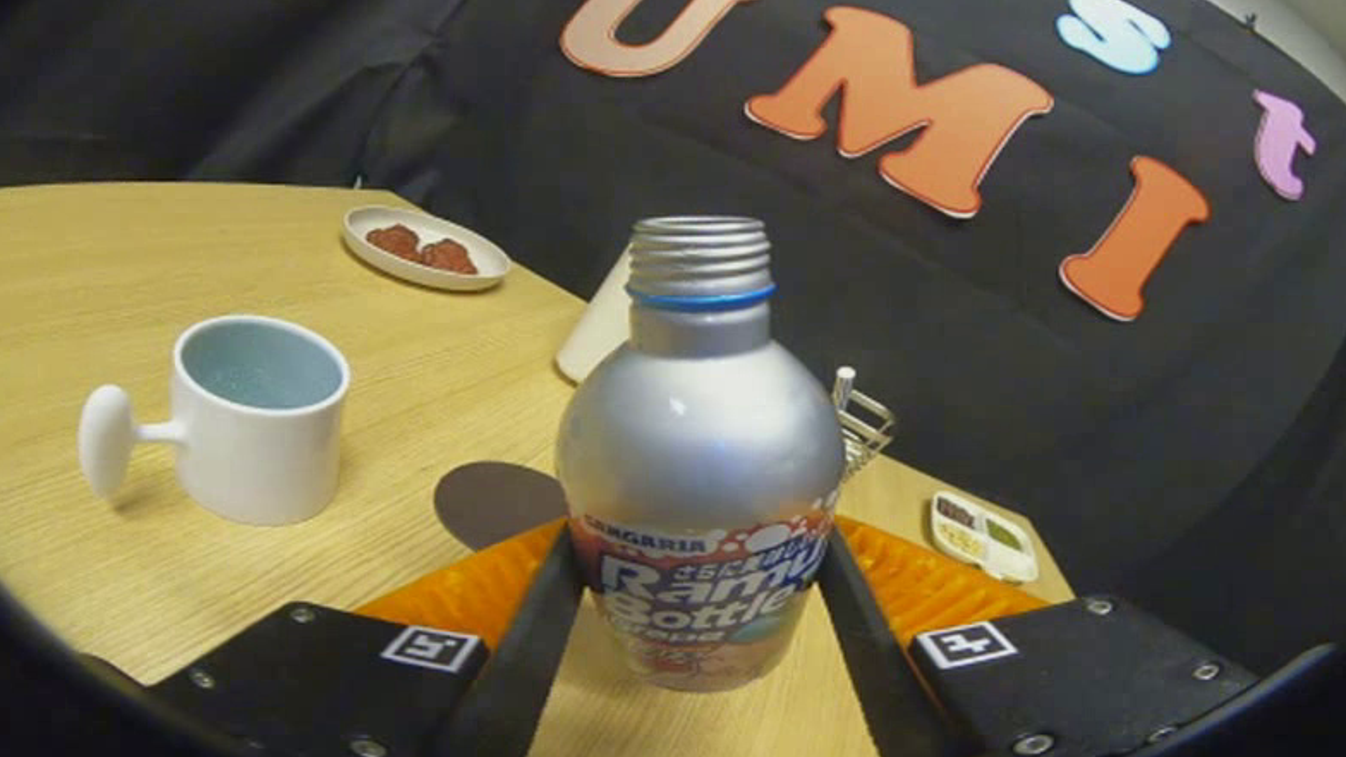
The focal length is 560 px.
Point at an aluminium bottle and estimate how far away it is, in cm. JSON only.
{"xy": [699, 457], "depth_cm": 10.0}
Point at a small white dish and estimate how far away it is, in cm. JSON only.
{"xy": [424, 248], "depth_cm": 54.3}
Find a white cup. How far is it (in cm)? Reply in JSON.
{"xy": [258, 417], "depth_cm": 15.1}
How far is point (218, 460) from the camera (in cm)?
15.3
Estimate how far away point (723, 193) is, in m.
0.70
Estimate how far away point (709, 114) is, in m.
0.68
